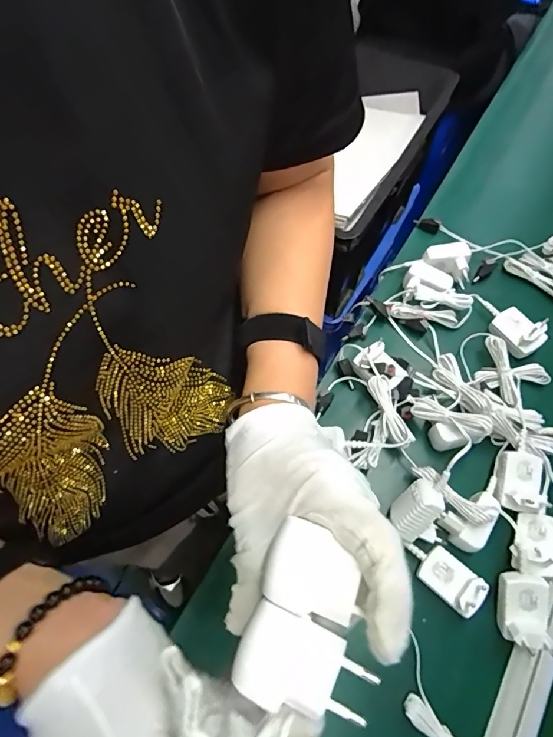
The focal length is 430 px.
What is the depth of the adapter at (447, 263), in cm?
58.4
